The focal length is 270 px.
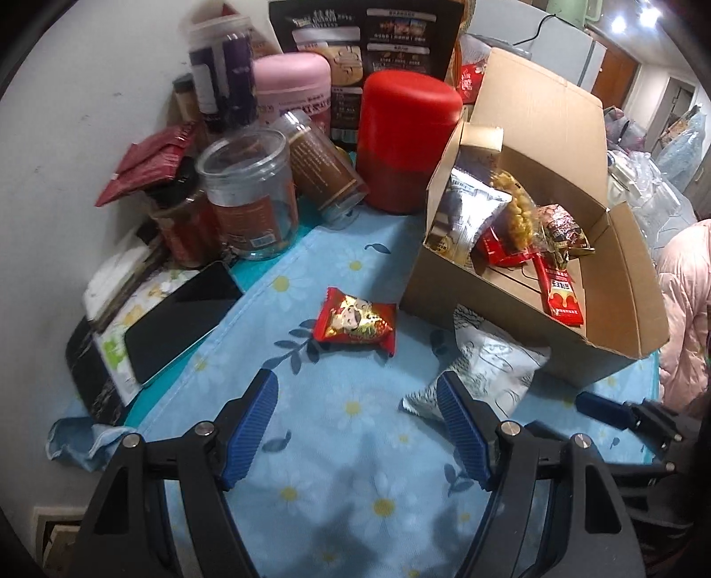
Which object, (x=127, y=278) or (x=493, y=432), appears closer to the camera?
(x=493, y=432)

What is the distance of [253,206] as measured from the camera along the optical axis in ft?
0.69

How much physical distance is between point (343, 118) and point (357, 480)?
16.46 inches

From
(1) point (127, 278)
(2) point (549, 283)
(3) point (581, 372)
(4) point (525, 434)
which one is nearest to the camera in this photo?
(4) point (525, 434)

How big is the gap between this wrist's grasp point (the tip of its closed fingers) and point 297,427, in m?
0.10

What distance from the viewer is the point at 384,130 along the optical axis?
22.1 cm

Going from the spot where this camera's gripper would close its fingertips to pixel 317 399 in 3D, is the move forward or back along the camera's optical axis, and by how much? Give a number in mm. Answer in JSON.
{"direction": "forward", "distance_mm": 71}

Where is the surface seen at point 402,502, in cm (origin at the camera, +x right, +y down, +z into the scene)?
(3.7, 15.3, 16.4)

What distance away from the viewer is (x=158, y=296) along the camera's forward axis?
0.24 meters

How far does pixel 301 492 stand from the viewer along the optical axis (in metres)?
0.16

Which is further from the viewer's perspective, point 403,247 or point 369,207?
point 369,207

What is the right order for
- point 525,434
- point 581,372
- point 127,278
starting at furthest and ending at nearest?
point 127,278 → point 581,372 → point 525,434

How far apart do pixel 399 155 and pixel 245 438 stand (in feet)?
0.85

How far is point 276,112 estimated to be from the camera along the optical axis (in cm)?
24.5

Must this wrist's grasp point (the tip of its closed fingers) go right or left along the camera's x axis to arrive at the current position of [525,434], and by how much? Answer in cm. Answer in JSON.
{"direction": "right", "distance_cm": 5.4}

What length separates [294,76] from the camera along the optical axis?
0.22 meters

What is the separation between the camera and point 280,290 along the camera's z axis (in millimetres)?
245

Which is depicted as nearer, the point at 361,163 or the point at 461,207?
the point at 461,207

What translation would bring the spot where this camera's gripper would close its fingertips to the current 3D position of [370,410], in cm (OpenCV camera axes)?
(1.4, 5.1, 7.0)

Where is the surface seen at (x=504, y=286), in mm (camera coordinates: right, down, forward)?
(164, -16, 265)

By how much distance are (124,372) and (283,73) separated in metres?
0.36

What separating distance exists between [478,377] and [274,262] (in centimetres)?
20.9

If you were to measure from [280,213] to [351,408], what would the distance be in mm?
180

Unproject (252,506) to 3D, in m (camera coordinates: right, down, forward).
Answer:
(-0.076, 0.155, 0.152)

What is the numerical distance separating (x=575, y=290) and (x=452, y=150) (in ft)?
0.79

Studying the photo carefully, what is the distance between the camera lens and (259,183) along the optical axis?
0.20 m

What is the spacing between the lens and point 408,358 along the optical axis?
8.79 inches
